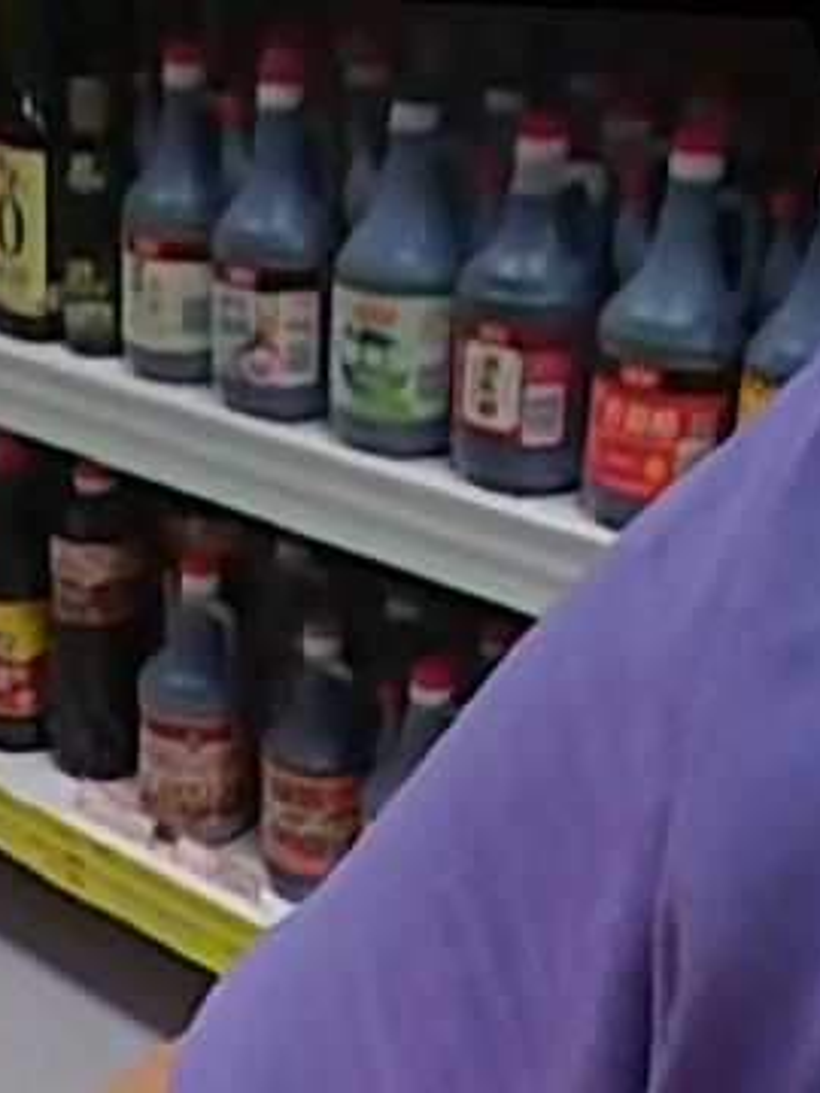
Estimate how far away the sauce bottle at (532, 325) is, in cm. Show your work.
Edges: (535, 108), (523, 496)
True size ≈ 23.3 cm
Size in the image = √((535 - 523)² + (496 - 108)²) = 388 px
Focal length ≈ 1960 px
Distance = focal length · true size / size in the image = 1960 · 23.3 / 388 = 117.7 cm
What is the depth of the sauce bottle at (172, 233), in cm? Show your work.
Edges: (186, 38), (160, 382)
True size ≈ 24.1 cm
Size in the image = √((186 - 160)² + (382 - 38)²) = 345 px
Distance = focal length · true size / size in the image = 1960 · 24.1 / 345 = 136.9 cm
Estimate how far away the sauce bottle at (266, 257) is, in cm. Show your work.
Edges: (273, 43), (273, 420)
True size ≈ 25.0 cm
Size in the image = 420 - 43 = 377 px
Distance = focal length · true size / size in the image = 1960 · 25.0 / 377 = 130.0 cm
